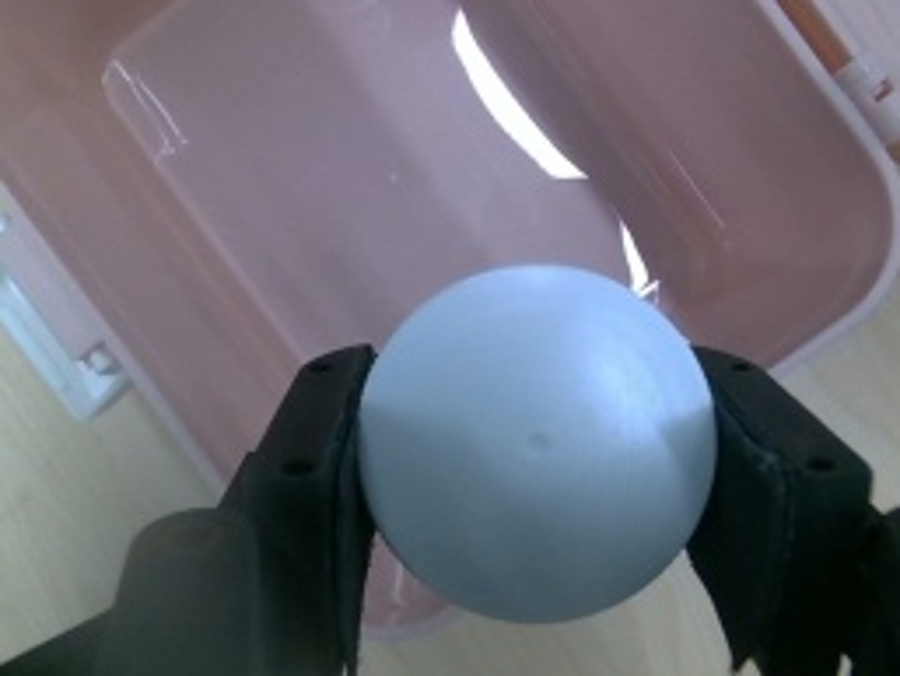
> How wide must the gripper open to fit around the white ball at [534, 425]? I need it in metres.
0.041
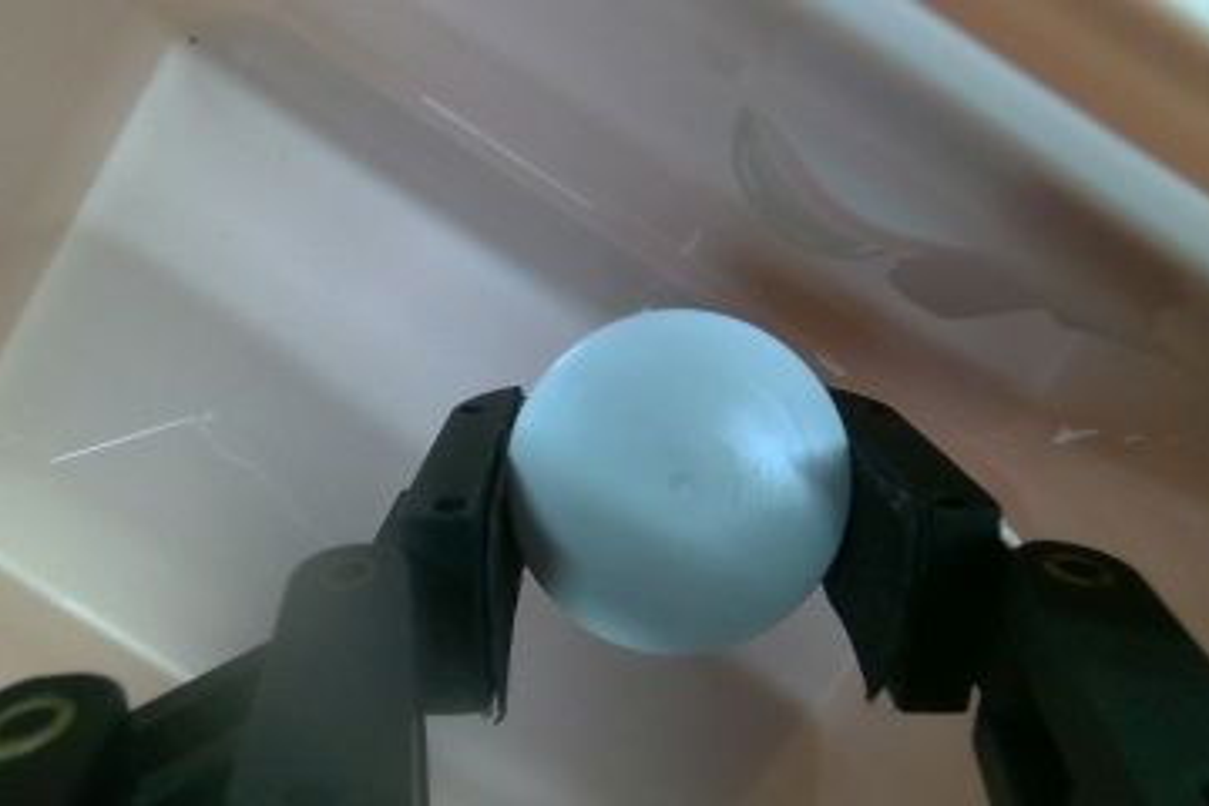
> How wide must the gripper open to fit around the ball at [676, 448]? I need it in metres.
0.040
